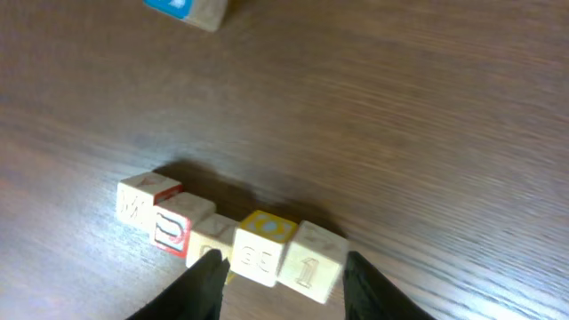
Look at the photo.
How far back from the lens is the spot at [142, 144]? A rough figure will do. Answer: ~220 mm.
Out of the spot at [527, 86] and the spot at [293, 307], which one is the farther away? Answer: The spot at [293, 307].
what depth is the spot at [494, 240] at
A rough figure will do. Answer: ~154 mm.
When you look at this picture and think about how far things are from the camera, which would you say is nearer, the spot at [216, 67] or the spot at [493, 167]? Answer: The spot at [493, 167].
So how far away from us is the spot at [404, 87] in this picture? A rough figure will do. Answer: ~154 mm.
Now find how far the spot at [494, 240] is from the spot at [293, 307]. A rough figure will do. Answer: ~132 mm.
